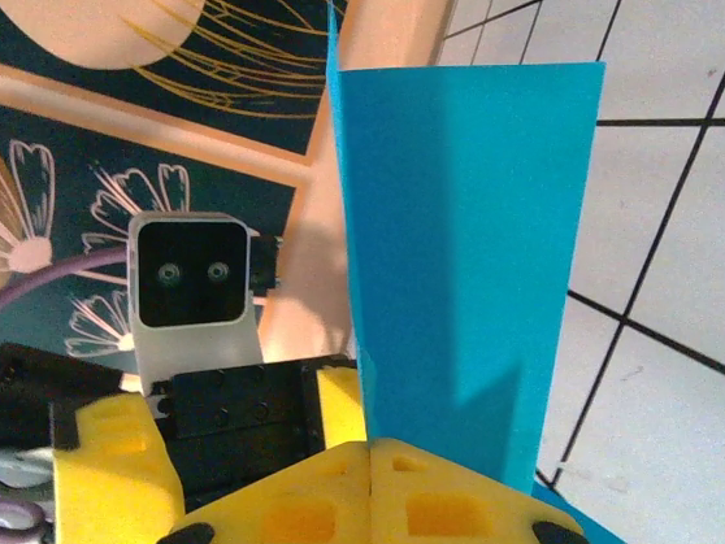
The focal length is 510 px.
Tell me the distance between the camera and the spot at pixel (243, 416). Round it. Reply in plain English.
Estimated at 8 inches.
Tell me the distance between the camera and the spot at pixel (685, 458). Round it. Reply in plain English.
Estimated at 8 inches.
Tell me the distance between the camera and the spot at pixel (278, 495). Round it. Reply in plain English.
Estimated at 3 inches.
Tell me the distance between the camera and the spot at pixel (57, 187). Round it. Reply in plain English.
Estimated at 24 inches.
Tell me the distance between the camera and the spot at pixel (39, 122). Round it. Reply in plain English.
Estimated at 23 inches.
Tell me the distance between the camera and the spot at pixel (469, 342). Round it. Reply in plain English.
Estimated at 4 inches.
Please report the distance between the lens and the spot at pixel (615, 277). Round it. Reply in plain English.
Maybe 11 inches.
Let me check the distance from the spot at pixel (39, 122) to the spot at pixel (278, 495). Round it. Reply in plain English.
Close to 26 inches.
